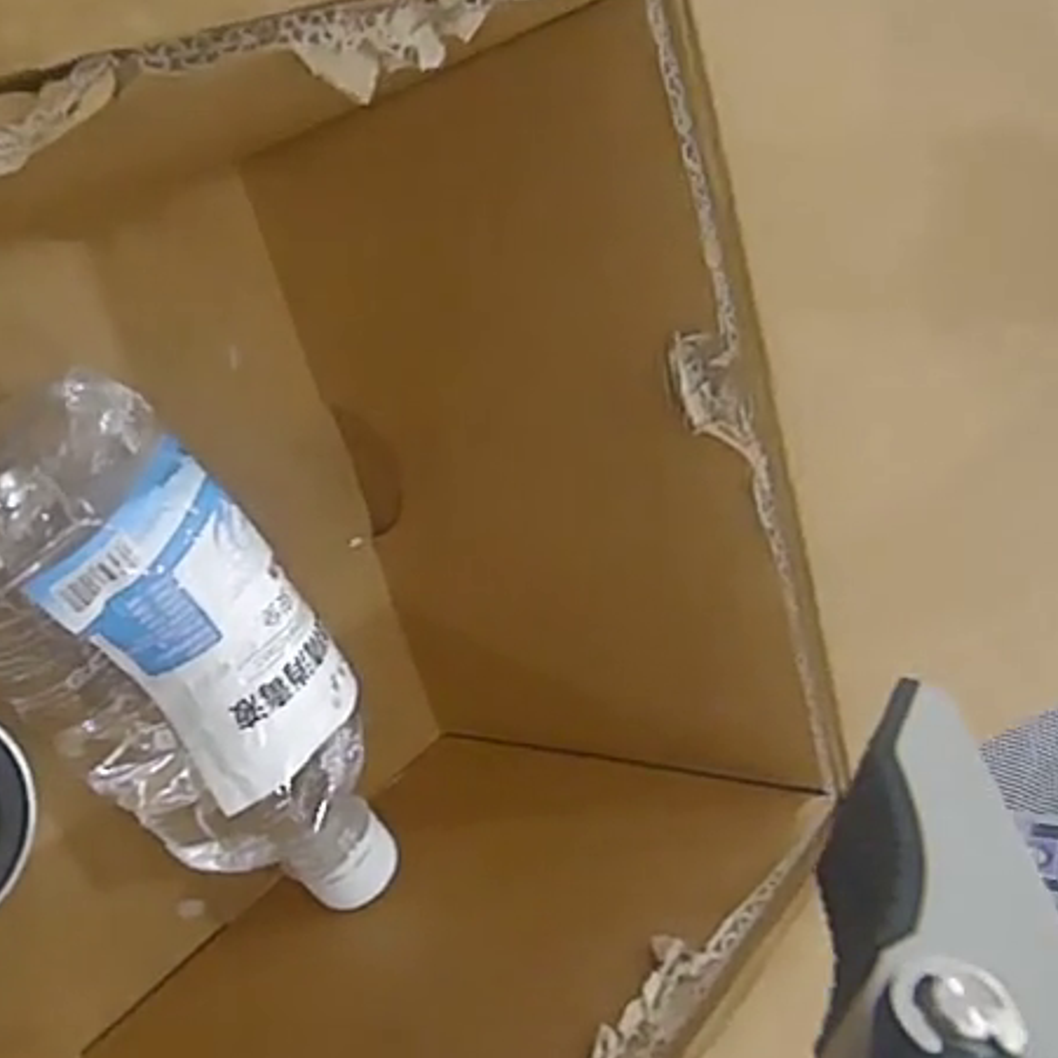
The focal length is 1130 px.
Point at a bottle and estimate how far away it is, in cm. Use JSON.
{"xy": [99, 575], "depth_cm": 26.4}
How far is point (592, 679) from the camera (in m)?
0.36
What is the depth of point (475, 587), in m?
0.38
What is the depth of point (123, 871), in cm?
34.1
